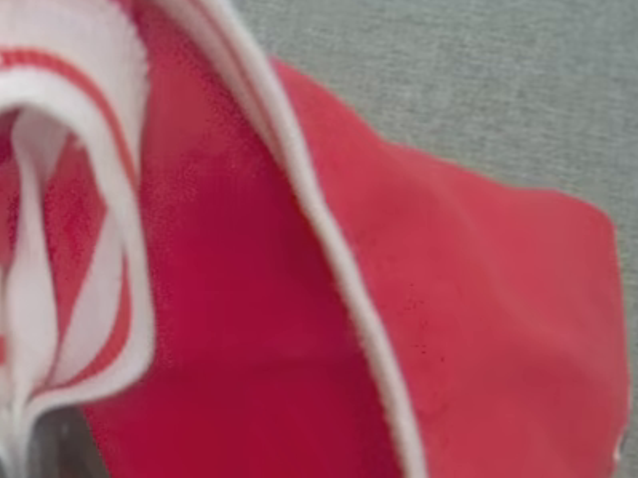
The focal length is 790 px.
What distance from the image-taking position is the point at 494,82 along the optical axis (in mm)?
225

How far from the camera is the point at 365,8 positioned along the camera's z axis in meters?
0.23

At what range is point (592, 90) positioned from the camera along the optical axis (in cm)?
22.8

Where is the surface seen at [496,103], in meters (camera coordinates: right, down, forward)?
(0.040, -0.031, 0.223)

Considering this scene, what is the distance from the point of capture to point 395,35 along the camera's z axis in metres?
0.23

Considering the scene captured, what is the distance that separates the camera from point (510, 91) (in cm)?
22.5

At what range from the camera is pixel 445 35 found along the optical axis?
0.754 feet

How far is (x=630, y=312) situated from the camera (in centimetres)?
20.3

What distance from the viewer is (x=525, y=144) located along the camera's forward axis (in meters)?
0.22

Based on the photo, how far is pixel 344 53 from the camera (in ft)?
0.73
